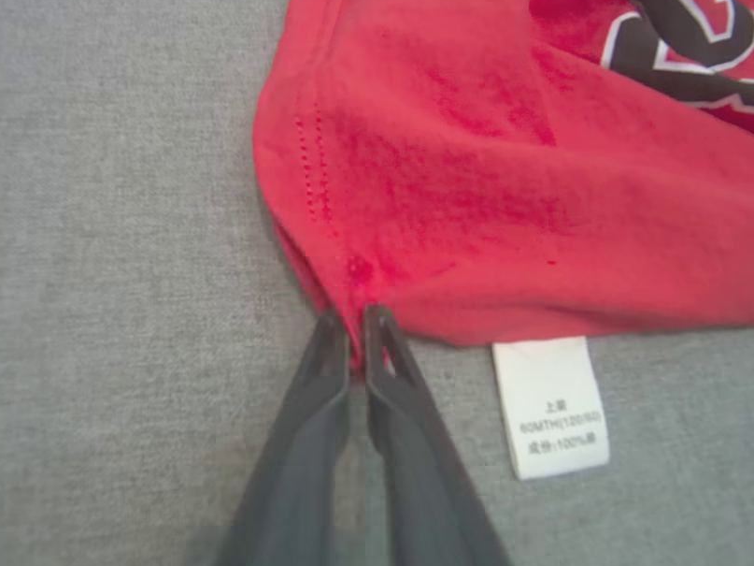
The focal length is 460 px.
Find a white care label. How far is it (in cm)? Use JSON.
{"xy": [552, 406], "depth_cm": 11.1}
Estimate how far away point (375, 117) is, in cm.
11.7
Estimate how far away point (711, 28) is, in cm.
15.9
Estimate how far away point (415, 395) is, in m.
0.078
